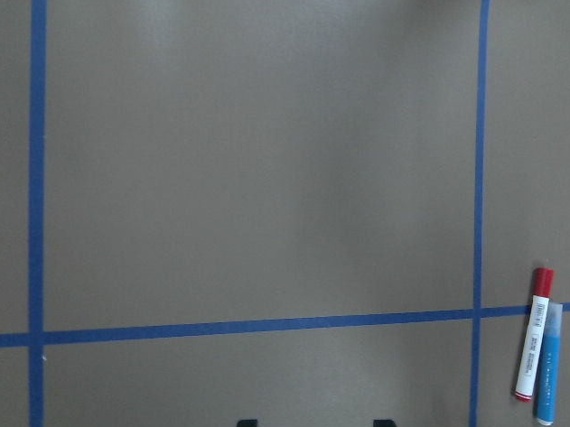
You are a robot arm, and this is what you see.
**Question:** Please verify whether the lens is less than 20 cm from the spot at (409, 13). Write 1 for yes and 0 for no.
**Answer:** 0

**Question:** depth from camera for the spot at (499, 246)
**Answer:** About 43.8 cm.

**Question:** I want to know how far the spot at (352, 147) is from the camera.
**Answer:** I'd say 38.5 cm.

